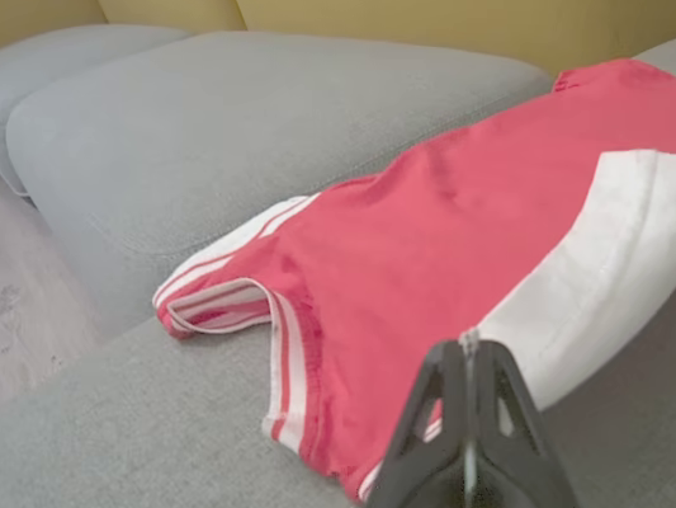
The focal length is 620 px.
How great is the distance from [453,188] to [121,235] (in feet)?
1.223

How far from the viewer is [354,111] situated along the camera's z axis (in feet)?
2.312

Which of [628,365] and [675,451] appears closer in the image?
[675,451]

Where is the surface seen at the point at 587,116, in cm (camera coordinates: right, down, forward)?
(18.5, -10.4, 44.5)

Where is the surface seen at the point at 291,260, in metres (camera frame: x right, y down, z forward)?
(-0.024, 0.004, 0.352)

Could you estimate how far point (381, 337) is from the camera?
0.892ft

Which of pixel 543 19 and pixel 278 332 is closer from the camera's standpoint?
pixel 278 332

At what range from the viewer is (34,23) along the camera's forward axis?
248.2 cm

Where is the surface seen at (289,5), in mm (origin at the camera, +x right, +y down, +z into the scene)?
(-92, -513, 1377)

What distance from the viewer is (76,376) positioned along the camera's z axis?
1.182 feet

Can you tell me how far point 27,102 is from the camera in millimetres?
1354

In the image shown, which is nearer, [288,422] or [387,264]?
[288,422]

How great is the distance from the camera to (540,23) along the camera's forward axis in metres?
0.813

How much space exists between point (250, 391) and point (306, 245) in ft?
0.317

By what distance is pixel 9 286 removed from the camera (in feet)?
4.938

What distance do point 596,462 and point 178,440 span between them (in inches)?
6.96

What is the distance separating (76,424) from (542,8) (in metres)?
0.739

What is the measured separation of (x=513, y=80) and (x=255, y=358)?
1.793ft

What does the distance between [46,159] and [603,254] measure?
98.6 cm

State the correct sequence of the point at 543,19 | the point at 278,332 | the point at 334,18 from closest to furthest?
the point at 278,332, the point at 543,19, the point at 334,18

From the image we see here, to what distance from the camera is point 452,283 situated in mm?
292

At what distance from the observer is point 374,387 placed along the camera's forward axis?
9.76 inches

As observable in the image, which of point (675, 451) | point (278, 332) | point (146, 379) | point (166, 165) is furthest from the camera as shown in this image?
point (166, 165)
